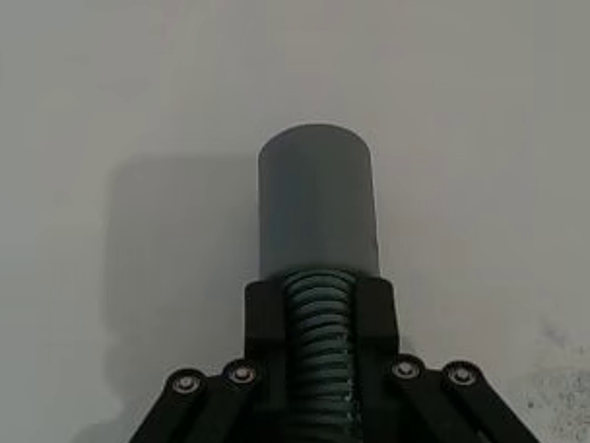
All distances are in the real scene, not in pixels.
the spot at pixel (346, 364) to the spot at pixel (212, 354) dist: 34 mm.
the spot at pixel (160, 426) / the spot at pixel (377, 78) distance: 112 mm.
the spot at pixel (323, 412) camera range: 154 mm.
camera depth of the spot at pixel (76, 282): 183 mm.
